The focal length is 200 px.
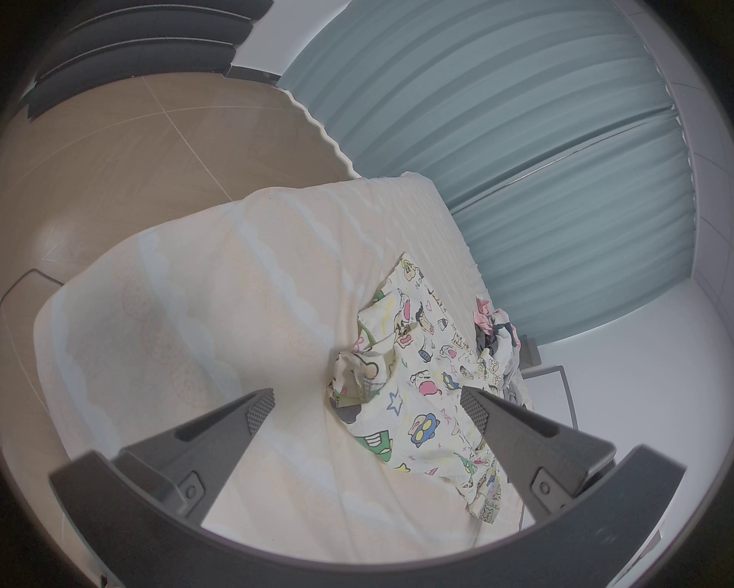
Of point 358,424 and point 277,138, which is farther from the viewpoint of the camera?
point 277,138

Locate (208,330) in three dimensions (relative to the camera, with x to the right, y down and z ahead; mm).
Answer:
(-93, 22, 98)

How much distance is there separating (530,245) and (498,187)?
49.4 cm

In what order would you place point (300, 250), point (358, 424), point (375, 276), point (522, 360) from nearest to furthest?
point (358, 424)
point (300, 250)
point (375, 276)
point (522, 360)

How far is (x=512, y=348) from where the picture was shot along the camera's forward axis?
24.47 inches

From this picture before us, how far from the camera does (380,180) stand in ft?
1.498

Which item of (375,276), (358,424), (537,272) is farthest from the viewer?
(537,272)

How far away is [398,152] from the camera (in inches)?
45.67

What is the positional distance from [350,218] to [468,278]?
0.690 meters

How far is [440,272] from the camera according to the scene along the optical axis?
0.504m

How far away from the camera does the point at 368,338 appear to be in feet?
0.628

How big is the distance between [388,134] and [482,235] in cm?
96.1

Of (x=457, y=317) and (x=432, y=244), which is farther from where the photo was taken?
(x=432, y=244)

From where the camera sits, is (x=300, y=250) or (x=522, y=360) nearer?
(x=300, y=250)

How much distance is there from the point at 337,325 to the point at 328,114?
5.378 ft

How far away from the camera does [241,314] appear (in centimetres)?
11.8

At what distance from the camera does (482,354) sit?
0.511m

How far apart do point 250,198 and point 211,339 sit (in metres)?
0.145

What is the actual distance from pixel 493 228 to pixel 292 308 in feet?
4.975

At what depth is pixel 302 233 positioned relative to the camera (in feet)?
0.627

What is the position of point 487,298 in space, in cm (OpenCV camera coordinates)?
(74.4, 2.6, 109.9)

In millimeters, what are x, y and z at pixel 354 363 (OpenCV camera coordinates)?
(-8, 49, 137)

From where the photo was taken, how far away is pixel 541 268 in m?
1.227
